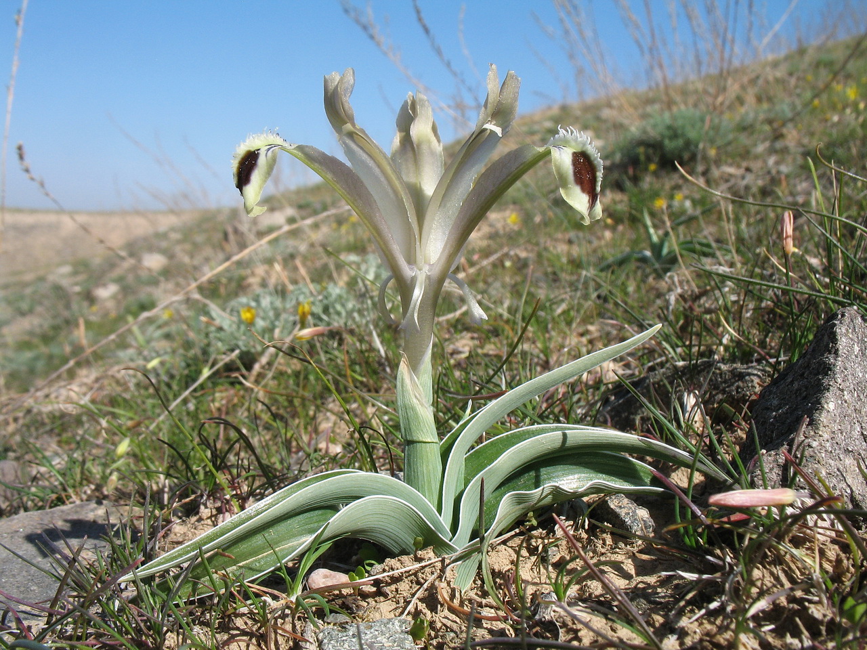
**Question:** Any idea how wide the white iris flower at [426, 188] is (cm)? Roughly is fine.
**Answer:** 11 centimetres.

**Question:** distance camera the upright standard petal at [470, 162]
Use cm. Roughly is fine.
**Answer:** 20 centimetres.

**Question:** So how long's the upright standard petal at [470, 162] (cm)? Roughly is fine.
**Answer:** 6 centimetres.

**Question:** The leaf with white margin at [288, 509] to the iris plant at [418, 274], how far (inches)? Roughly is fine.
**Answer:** 3 inches.

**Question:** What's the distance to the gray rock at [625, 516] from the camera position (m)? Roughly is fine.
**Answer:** 0.21 metres.

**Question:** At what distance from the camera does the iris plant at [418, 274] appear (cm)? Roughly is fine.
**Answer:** 20 centimetres.

